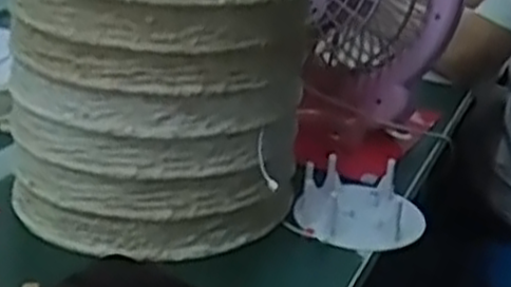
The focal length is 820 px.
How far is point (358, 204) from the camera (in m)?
0.644
